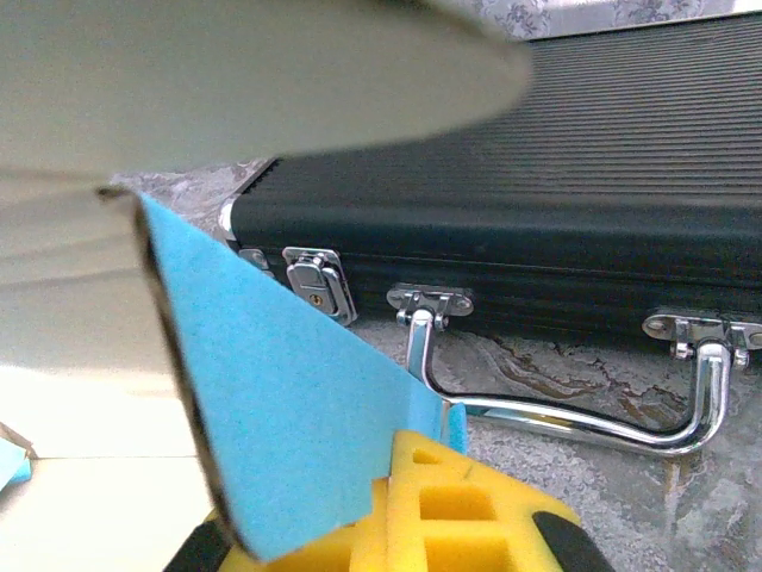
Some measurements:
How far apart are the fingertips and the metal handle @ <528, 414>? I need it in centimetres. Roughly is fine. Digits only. 9
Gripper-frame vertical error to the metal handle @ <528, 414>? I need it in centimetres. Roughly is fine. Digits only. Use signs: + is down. 4
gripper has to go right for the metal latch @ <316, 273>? no
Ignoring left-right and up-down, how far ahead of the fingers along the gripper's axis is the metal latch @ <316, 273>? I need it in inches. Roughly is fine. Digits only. 4
